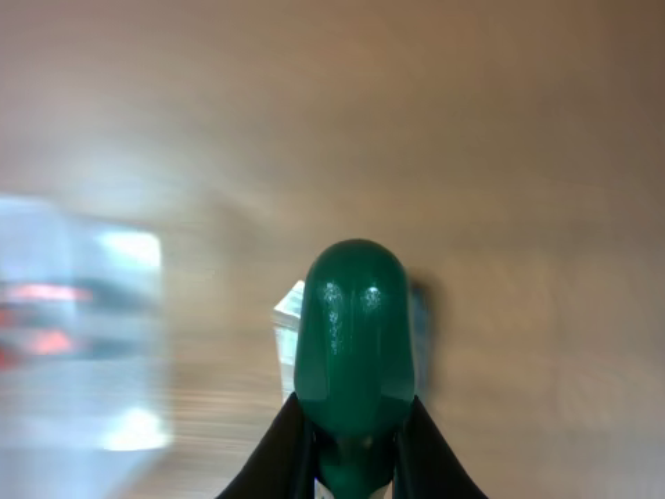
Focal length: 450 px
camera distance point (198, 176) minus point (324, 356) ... 23.3 cm
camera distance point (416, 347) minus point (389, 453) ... 19.5 cm
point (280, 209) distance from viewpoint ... 29.8 cm
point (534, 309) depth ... 26.2 cm
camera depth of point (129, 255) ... 32.5 cm
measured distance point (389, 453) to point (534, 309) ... 20.9 cm
